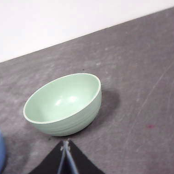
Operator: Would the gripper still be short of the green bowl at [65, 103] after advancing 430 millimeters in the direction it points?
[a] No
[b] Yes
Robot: [a]
